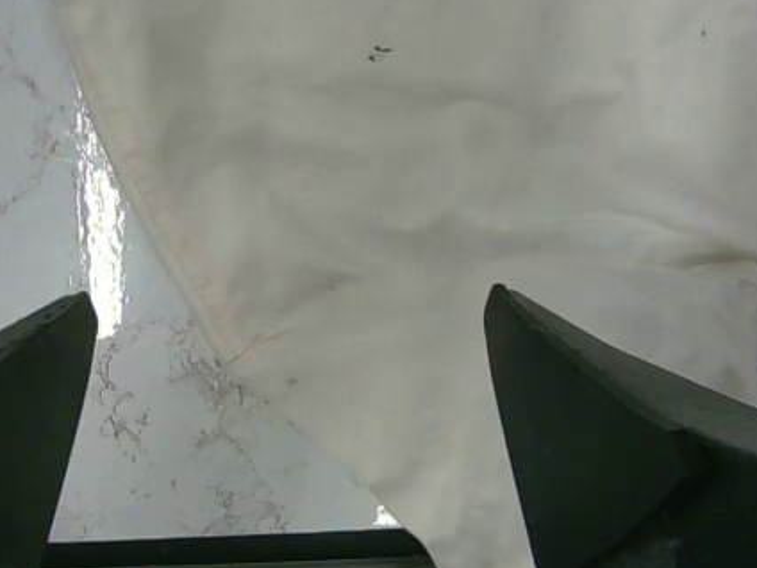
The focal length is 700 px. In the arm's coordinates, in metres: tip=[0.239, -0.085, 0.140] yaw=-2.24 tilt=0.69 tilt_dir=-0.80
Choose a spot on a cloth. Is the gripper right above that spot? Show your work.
Cloth: pixel (420, 49)
Going straight down, the gripper lands at: (255, 205)
Offset right in the image ≈ 0.065 m
Offset up in the image ≈ 0.060 m
Image right, in the arm's axes = (cos(yaw), sin(yaw)) = (cos(-2.24), sin(-2.24)) = (-0.620, -0.784)
Image up, in the arm's axes = (-sin(yaw), cos(yaw)) = (0.784, -0.620)
Move = offset right × image right + offset up × image up = 0.065 × (-0.620, -0.784) + 0.060 × (0.784, -0.620) = (0.007, -0.088) m
Goal = tip + move = (0.239, -0.085) + (0.007, -0.088) = (0.246, -0.173) m
Length of the move = √(0.007² + (-0.088)²) = 0.088 m
Lined up (within 0.02 m)? 0.088 ≥ 0.02, so no
